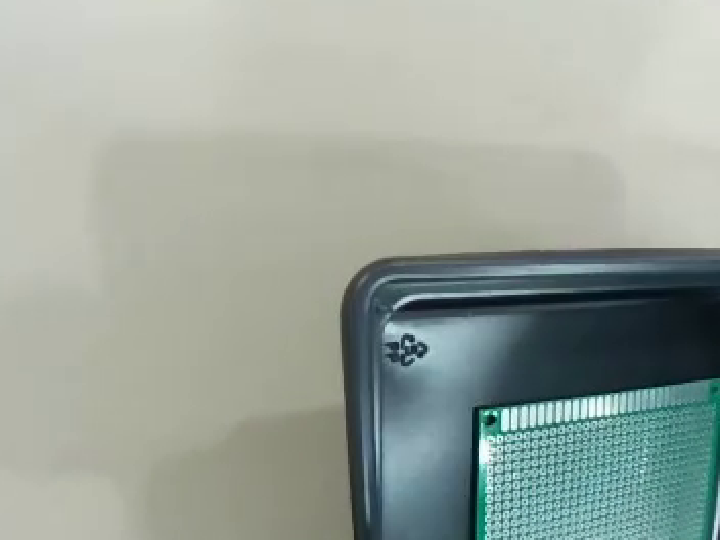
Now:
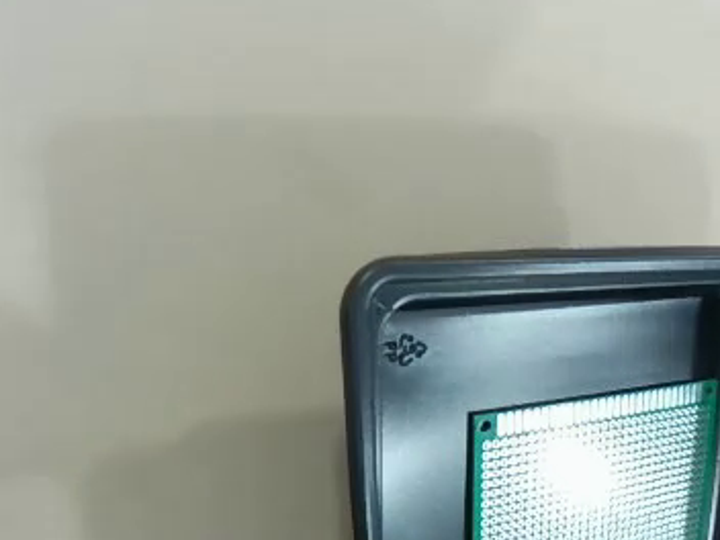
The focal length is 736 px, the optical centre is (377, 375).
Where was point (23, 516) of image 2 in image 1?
out of view
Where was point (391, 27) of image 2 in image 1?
out of view
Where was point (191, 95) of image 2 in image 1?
out of view
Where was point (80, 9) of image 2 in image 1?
out of view
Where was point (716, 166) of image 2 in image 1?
out of view
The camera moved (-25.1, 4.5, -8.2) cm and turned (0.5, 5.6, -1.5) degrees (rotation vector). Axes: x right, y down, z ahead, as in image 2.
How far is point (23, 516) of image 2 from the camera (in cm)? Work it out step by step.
In image 1: out of view, so can't triangulate
Estimated depth ≈ 18.1 cm
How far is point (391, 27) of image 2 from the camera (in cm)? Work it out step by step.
In image 1: out of view, so can't triangulate
Estimated depth ≈ 19.0 cm
